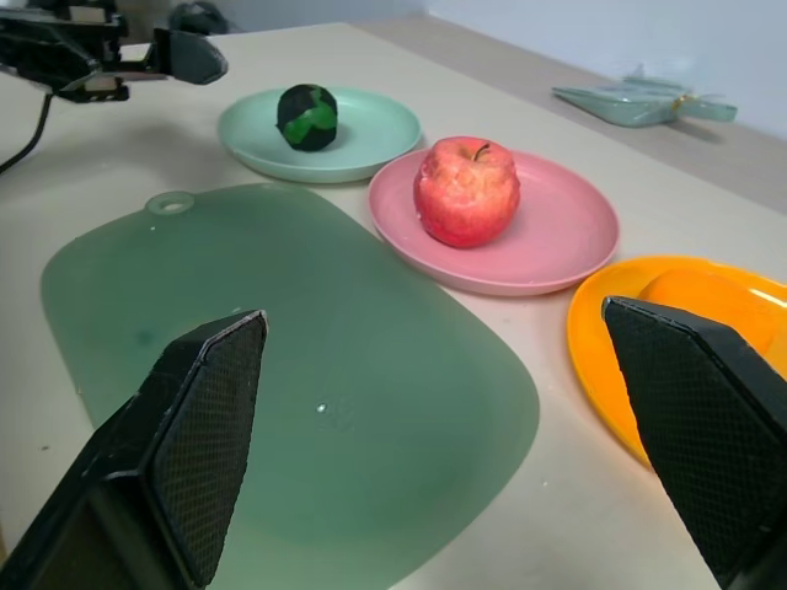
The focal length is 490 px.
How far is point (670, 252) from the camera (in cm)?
37.7
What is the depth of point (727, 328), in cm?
7.6
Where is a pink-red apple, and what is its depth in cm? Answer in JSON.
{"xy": [465, 178], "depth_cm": 32.8}
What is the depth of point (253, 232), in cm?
36.4
